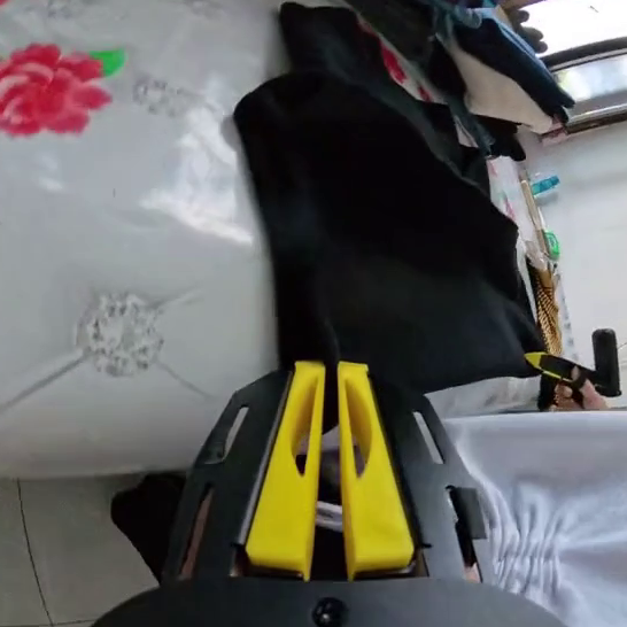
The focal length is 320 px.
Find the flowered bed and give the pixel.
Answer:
(10, 263)

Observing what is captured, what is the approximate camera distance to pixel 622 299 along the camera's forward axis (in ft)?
5.278

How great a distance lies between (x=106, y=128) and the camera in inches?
5.87

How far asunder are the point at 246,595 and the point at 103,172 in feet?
0.617

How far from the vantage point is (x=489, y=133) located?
0.828m

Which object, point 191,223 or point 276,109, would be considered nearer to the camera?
point 191,223

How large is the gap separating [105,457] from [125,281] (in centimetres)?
8.3

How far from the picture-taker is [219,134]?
8.13 inches

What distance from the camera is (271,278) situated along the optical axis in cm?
20.1

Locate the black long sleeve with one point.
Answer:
(379, 229)

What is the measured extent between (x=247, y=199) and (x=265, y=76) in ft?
0.496

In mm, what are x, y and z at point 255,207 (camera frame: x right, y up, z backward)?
(-39, 71, -211)

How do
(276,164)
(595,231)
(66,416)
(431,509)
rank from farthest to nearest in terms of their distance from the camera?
(595,231) > (276,164) > (66,416) > (431,509)

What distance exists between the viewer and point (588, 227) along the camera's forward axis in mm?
1851

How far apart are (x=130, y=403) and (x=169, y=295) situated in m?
0.055

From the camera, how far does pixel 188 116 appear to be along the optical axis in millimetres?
192

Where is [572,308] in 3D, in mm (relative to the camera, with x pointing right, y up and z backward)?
(1891, 107, -1914)

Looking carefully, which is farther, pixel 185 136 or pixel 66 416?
pixel 185 136

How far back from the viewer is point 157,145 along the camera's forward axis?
17.1 centimetres
